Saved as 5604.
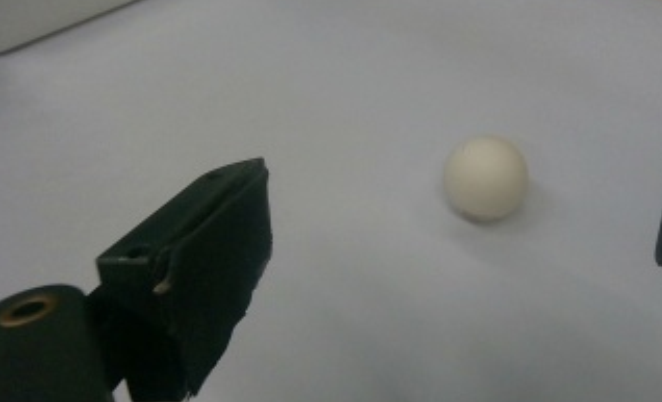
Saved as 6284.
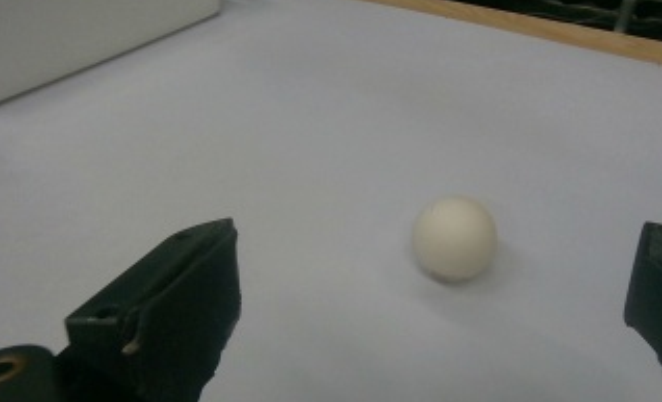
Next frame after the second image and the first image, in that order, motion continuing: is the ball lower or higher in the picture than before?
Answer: higher
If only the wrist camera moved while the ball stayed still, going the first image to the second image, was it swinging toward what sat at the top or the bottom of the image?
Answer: the top
